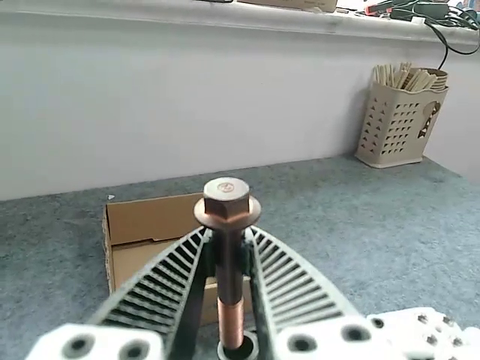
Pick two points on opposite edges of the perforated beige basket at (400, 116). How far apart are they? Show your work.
Physical span ≈ 15.3 cm
Opposite edges: (391, 165), (408, 92)
Span in the image = √((408 − 391)² + (165 − 92)²) = 75 px
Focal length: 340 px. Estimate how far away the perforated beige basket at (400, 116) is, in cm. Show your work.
Depth = focal length × physical span ÷ span in the image = 340 × 15.3 ÷ 75 = 69.4 cm
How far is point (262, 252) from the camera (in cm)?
10.9
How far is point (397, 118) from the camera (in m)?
0.654
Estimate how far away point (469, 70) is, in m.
0.747
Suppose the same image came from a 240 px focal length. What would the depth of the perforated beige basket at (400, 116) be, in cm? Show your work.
Depth = focal length × physical span ÷ span in the image = 240 × 15.3 ÷ 75 = 49.0 cm
